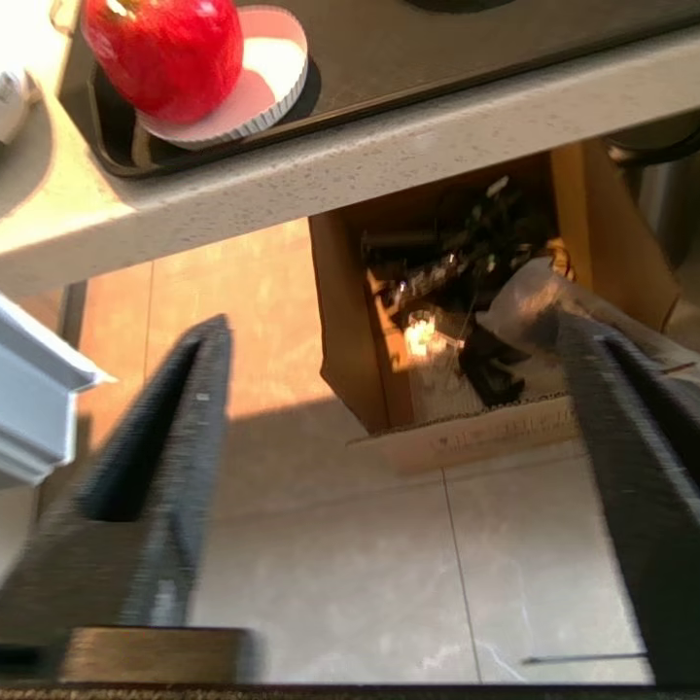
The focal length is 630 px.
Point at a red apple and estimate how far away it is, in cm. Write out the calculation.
Location: (165, 42)
Opposite edges: (99, 61), (241, 61)
Apparent span = 241 - 99 = 142 px
Real span ≈ 7.1 cm
Distance from the camera = focal length × real span / apparent span = 630 × 7.1 / 142 = 31.5 cm
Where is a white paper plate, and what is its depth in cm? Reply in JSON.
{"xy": [264, 93], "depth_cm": 34.0}
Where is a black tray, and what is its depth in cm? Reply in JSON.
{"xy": [399, 52], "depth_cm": 34.8}
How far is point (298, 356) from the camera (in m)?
1.34
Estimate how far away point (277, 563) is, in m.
1.14
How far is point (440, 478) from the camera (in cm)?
115.1
